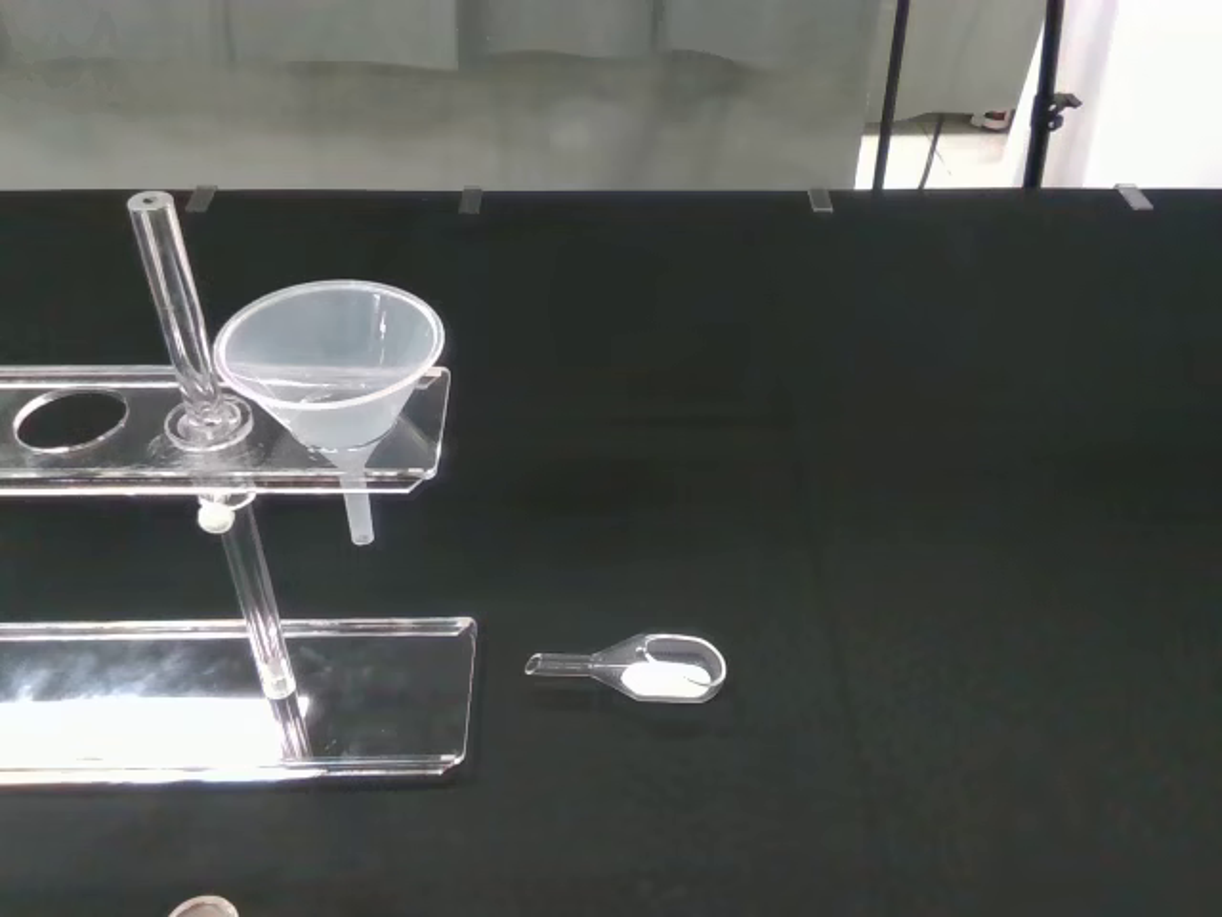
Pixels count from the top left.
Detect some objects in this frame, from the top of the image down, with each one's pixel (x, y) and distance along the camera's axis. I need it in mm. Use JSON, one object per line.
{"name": "black metal pole", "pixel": [1043, 102], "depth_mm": 1250}
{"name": "white plastic funnel", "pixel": [335, 363], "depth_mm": 511}
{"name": "clear acrylic funnel stand", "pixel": [335, 388], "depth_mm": 500}
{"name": "clear glass scoop", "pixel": [642, 667], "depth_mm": 618}

